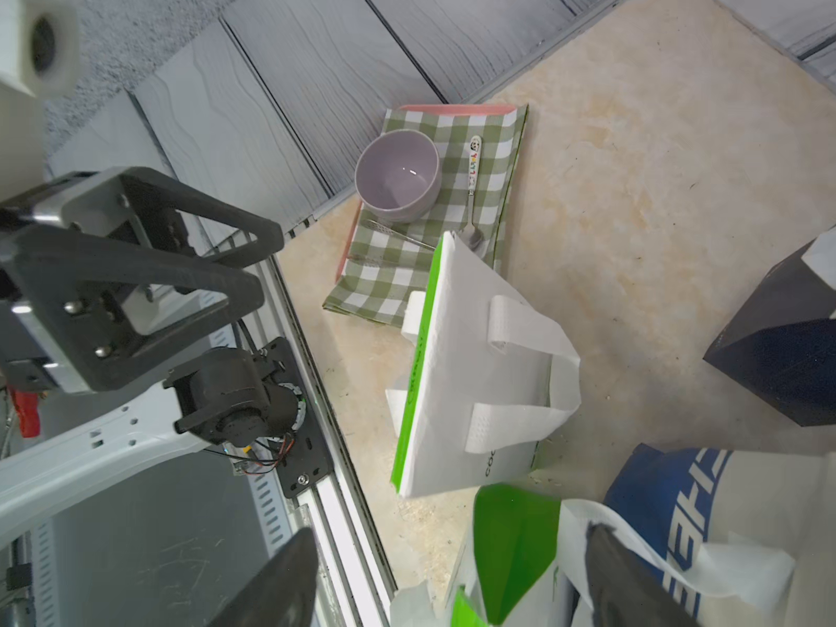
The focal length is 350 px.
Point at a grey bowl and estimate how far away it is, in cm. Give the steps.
Position in the image: (395, 173)
Opposite edges: (388, 132), (410, 222)
Span in the image = sqrt((410 - 388)^2 + (222 - 132)^2) = 93 px
Real span: about 12.0 cm
Distance = focal length * real span / span in the image = 350 * 12.0 / 93 = 45.2 cm
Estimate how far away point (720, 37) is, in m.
0.443
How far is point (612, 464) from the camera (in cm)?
36.2
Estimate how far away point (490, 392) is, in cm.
20.7
